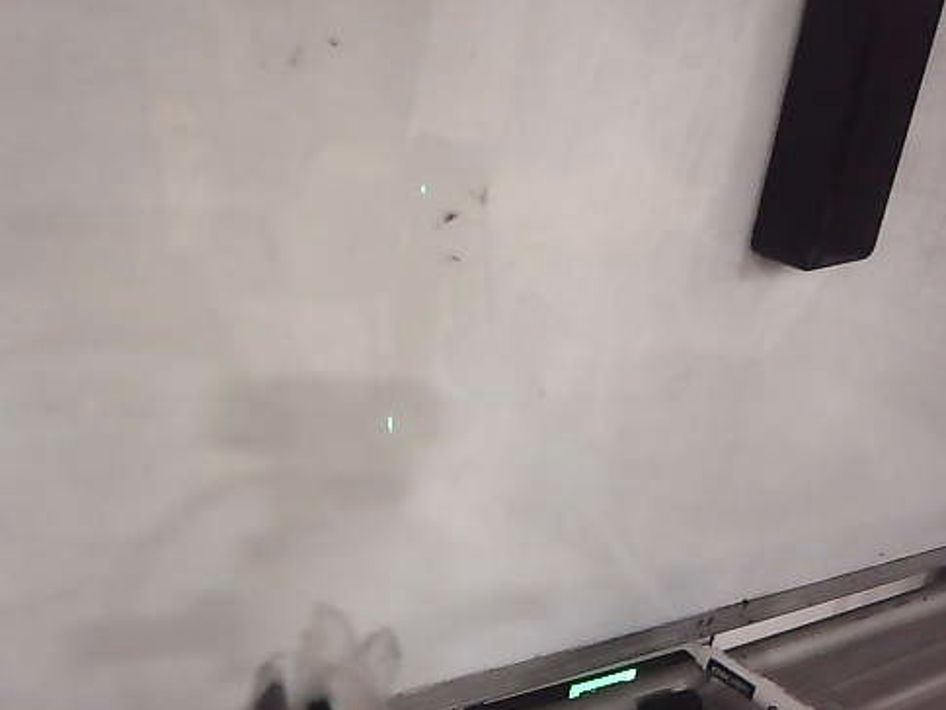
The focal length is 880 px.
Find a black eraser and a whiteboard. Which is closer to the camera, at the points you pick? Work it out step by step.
Black eraser: at (851, 106), depth: about 34.7 cm
Whiteboard: at (127, 277), depth: about 26.3 cm
Depths: 26.3 < 34.7
Closer to the camera: whiteboard
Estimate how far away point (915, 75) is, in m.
0.352
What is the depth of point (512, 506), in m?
0.389
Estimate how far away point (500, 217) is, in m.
0.319
